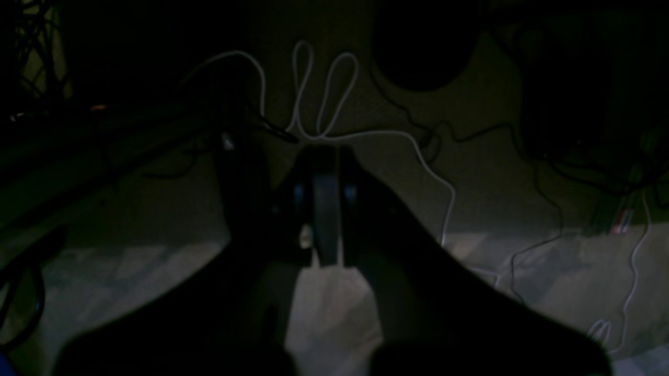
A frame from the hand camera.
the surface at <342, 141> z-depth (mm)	673
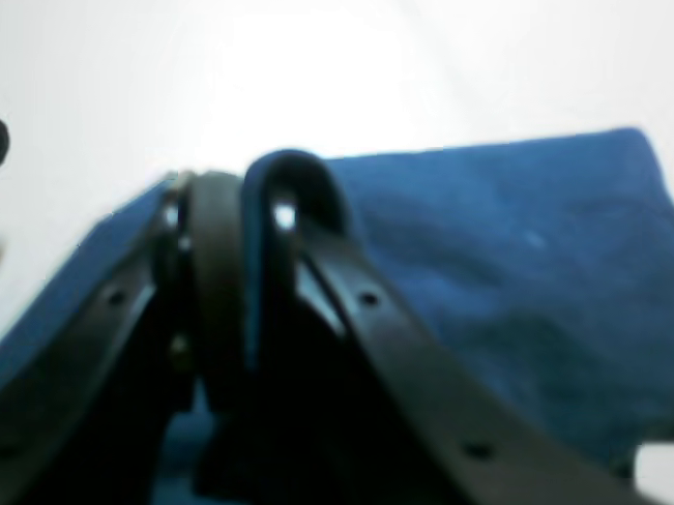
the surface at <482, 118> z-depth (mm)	345
